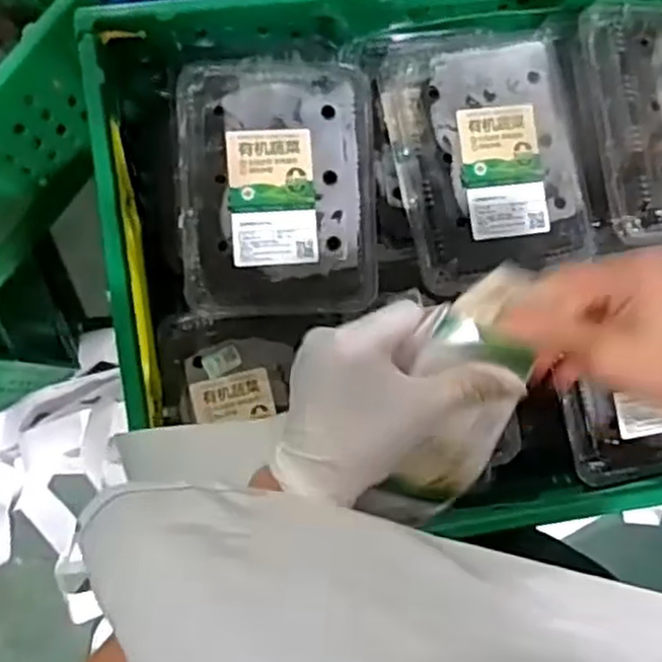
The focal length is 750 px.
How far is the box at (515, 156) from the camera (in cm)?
53.1
